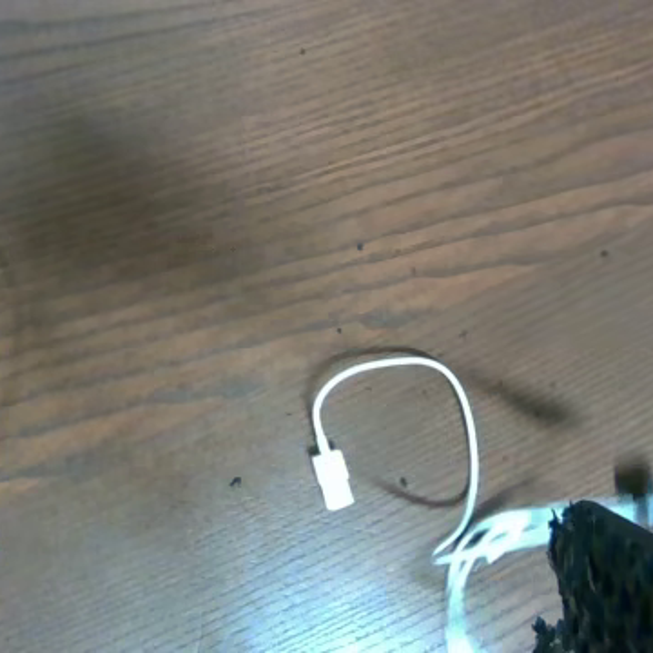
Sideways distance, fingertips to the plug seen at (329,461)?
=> 2.6 cm to the right
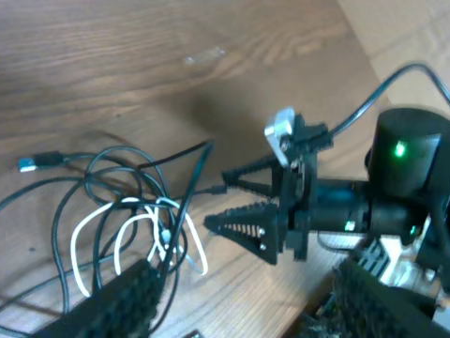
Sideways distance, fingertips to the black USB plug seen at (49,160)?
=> 20.9 cm to the left
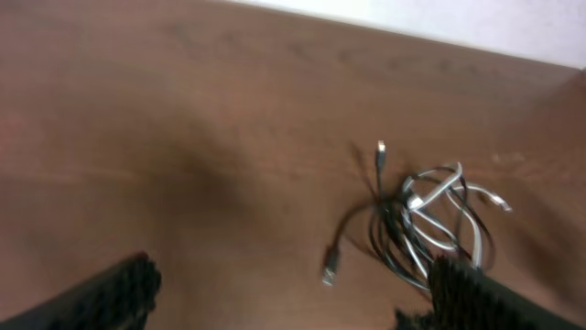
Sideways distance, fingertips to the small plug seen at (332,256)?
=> 4.4 cm to the right
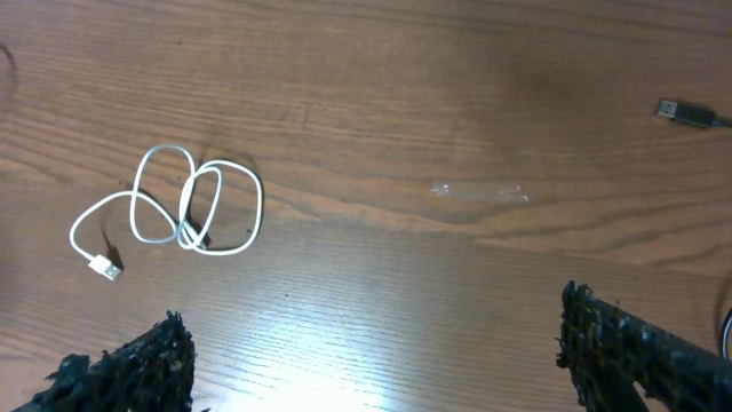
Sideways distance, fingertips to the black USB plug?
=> 27.2 cm to the right
